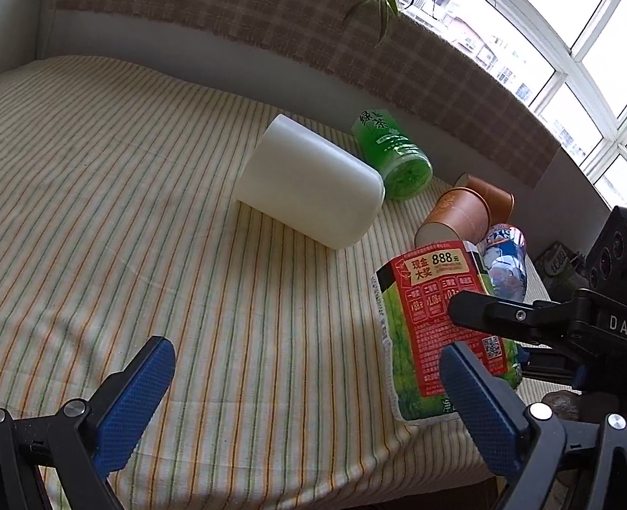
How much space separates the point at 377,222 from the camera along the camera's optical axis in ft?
1.053

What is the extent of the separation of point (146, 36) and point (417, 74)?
0.388 meters

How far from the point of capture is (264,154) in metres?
0.201

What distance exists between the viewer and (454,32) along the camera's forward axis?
0.973 metres

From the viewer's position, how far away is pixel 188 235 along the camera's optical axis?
0.680 ft

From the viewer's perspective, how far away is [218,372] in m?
0.161

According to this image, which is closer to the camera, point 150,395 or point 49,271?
point 150,395

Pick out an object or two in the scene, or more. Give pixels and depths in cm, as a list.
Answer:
- tabletop (94,233): 17.1 cm

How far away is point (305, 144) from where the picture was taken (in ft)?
0.688

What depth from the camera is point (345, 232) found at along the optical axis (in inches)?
8.99

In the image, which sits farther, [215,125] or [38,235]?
[215,125]

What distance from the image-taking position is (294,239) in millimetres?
253

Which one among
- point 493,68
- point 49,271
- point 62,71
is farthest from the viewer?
point 493,68

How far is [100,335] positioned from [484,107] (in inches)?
22.50

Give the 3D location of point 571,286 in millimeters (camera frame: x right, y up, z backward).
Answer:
(732, -90, -691)

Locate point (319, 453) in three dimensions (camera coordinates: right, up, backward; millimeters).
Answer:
(4, -111, -155)

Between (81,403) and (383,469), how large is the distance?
0.170 m

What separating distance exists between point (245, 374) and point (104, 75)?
0.366 metres
